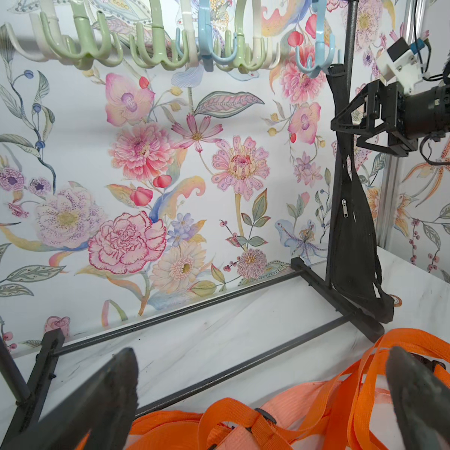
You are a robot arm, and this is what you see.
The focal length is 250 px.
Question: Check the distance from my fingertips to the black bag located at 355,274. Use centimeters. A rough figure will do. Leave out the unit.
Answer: 45

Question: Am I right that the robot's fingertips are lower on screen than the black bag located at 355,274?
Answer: yes

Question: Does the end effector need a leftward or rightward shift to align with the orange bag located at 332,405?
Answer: right

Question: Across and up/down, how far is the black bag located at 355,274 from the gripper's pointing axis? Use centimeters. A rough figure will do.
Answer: 18 to the right, 23 down

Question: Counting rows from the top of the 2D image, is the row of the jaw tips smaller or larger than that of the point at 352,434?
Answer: smaller

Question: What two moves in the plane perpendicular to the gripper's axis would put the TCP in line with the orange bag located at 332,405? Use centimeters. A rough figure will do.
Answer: 10 to the right, 28 down

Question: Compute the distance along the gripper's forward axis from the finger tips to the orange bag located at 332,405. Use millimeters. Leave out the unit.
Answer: 138

